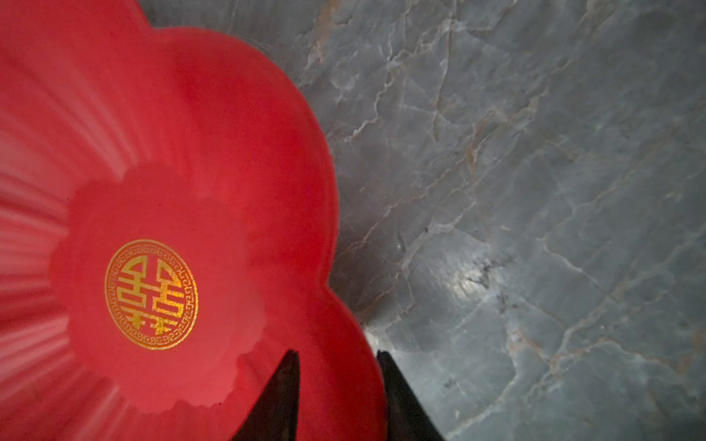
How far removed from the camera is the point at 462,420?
122mm

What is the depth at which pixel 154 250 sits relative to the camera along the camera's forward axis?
138mm

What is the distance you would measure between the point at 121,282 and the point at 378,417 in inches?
6.08

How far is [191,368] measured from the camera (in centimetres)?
14.1

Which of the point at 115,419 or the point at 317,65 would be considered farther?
the point at 115,419

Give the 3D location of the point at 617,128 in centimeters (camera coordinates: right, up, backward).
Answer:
(11.3, 3.5, -10.0)

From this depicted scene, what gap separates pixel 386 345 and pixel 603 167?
11.9cm

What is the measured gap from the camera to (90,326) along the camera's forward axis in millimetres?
149

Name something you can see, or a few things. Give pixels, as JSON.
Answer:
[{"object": "red dish", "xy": [324, 214]}]

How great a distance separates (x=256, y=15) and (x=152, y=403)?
0.684 feet

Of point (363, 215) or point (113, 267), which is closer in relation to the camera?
point (363, 215)

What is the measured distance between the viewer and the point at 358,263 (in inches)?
4.79

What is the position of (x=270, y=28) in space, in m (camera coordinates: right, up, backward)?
(-0.032, 0.085, -0.117)

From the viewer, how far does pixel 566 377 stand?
112 millimetres

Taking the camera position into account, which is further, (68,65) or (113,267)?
(113,267)

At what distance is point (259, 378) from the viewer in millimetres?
131

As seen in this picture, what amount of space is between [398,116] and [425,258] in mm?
63

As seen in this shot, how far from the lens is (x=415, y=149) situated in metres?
0.113
